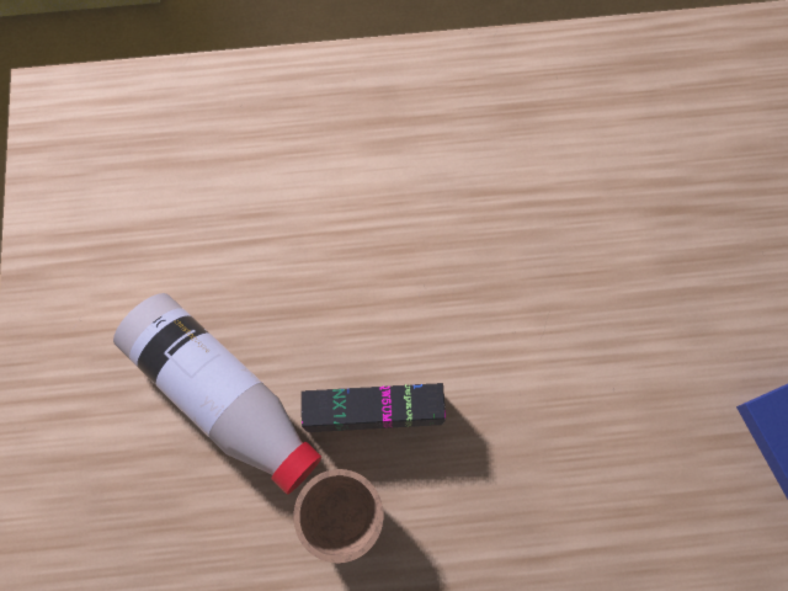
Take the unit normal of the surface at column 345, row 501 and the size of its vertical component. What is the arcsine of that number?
90°.

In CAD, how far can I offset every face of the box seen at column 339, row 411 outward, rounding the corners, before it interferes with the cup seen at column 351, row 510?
1 inch.

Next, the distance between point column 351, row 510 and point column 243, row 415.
4 inches.

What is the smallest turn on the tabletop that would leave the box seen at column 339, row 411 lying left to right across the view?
3°.

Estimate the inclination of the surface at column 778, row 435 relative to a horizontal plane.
0°.

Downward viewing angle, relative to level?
74°.

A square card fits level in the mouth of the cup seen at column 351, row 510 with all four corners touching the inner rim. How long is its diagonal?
2 inches.

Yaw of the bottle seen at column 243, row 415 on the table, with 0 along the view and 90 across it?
46°.

